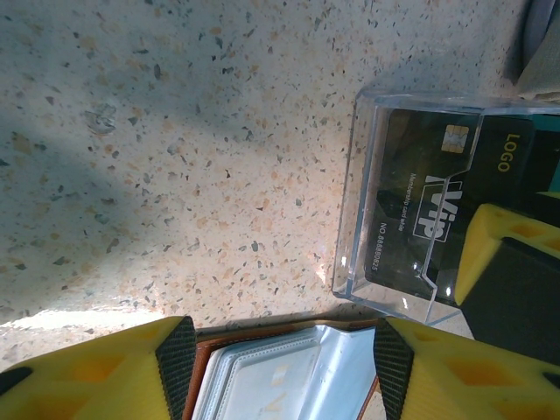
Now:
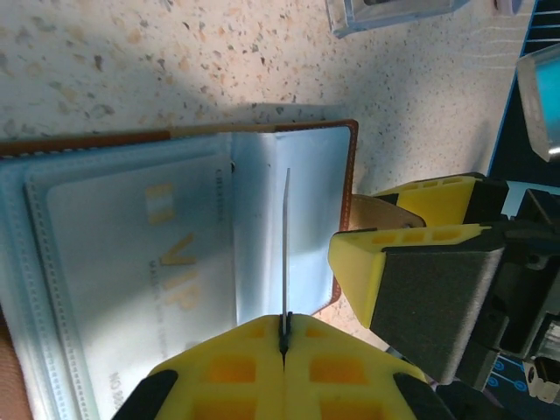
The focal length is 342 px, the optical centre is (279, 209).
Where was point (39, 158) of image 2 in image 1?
[240, 352]
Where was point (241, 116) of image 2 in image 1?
[331, 311]
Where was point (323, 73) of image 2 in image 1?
hidden
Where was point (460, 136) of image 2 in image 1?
hidden
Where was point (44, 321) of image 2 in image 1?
out of view
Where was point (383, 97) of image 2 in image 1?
hidden
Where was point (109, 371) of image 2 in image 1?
out of view
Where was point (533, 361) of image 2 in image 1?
out of view
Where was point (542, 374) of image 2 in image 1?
out of view
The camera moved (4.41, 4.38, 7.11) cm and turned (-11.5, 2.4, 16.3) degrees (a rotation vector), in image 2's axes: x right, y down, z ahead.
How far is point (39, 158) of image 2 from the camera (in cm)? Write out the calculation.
In image 1: (240, 352)
Lens distortion: small
Corrected for the turn = (240, 352) rotated by (11.5, -2.4, -16.3) degrees = (258, 285)
Shift in x = 258 - 39 = 219 px
Pixels from centre = 258 - 279 = -21 px
Depth = (focal length × move right - pixels from centre × move ahead) / shift = (342 × 4.41 - (-21) × 7.11) / 219 = (1508.22 - (-149.31)) / 219 = 1657.53 / 219 = 7.6 cm
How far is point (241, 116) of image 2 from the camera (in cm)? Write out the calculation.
In image 1: (331, 311)
Lens distortion: small
Corrected for the turn = (331, 311) rotated by (11.5, -2.4, -16.3) degrees = (331, 224)
Shift in y = 224 - 116 = 108 px
Pixels from centre = 224 - 209 = 15 px
Depth = (focal length × move down - pixels from centre × move ahead) / shift = (342 × 4.38 - 15 × 7.11) / 108 = (1497.96 - 106.65) / 108 = 1391.31 / 108 = 12.9 cm
